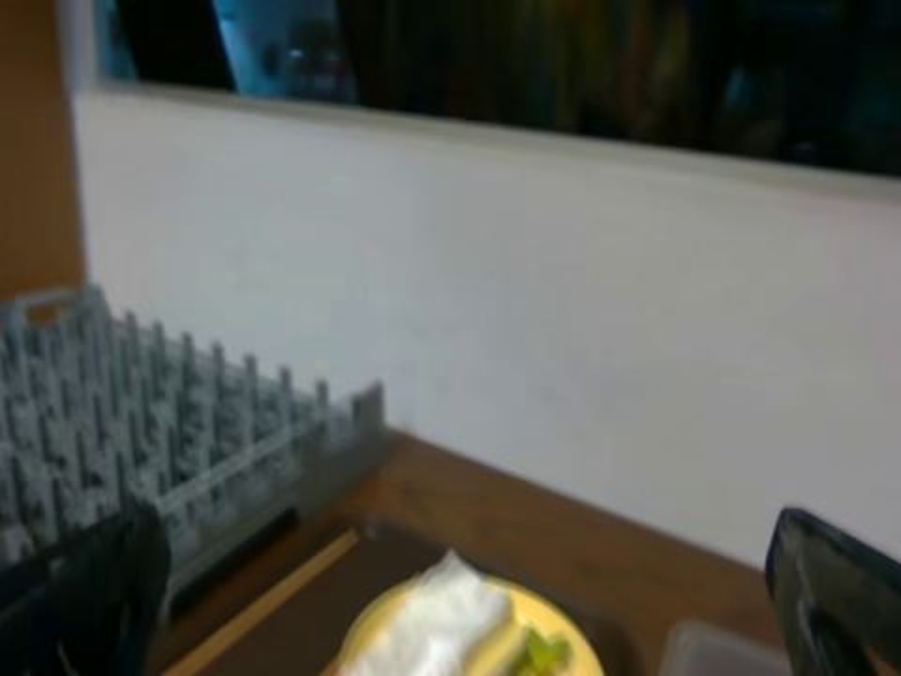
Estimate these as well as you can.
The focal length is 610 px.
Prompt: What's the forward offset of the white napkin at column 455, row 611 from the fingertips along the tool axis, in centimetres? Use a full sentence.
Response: Along the gripper's pointing direction, the white napkin at column 455, row 611 lies ahead of the fingertips by 27 centimetres.

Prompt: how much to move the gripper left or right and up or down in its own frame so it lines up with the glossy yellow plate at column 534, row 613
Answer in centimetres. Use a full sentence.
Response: To center the glossy yellow plate at column 534, row 613 on the tool axis, the gripper moves 6 centimetres to the right and 33 centimetres down.

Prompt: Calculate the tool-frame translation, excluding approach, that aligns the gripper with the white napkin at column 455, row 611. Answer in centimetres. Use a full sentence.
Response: The sideways and vertical offset from the gripper's axis to the white napkin at column 455, row 611 is 1 centimetre to the left and 32 centimetres down.

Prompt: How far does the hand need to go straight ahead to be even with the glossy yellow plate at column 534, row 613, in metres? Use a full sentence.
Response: Moving straight along its axis, the tool tip reaches the level of the glossy yellow plate at column 534, row 613 after 0.28 metres.

